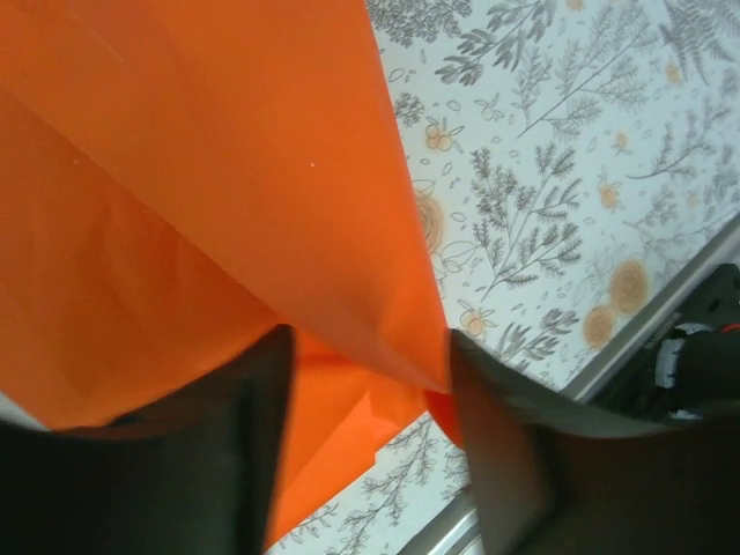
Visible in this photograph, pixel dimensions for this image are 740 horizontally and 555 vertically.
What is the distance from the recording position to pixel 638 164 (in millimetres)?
322

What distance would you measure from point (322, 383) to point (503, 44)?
224 mm

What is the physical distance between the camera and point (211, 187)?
0.565 feet

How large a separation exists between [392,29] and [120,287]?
0.614 ft

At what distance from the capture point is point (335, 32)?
0.199m

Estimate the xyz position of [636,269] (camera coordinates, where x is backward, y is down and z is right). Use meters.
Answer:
(-0.324, -0.006, 0.195)

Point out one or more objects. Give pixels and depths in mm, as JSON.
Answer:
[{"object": "paper", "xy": [232, 174], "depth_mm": 174}]

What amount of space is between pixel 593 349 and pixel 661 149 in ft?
0.522

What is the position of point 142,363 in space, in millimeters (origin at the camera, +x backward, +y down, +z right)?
(-189, 36, -94)

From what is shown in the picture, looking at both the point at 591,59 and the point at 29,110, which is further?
the point at 591,59

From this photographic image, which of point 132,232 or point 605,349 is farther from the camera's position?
point 605,349

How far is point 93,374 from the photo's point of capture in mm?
182

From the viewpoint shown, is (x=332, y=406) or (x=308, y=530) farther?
(x=308, y=530)

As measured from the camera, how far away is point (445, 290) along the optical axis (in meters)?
0.258

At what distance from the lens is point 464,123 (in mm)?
260

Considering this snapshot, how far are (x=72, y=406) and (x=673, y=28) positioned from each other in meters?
0.447

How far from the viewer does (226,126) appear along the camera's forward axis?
17.4 cm

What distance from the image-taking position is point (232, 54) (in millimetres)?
177
